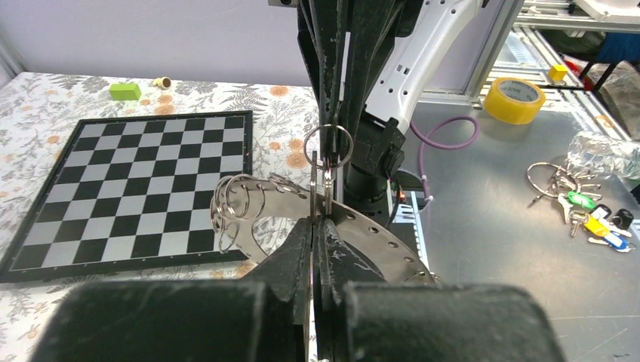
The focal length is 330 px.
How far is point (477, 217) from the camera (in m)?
0.509
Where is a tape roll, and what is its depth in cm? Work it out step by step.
Position in the image: (514, 101)
Edges: (490, 89), (537, 112)
Apparent span = sqrt((537 - 490)^2 + (112 - 89)^2) = 52 px
True span ≈ 10.3 cm
Depth = focal length * true span / apparent span = 330 * 10.3 / 52 = 65.4 cm
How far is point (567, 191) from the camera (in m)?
0.548
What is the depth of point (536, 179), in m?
0.568
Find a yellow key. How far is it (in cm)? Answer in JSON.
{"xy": [594, 225], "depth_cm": 49.7}
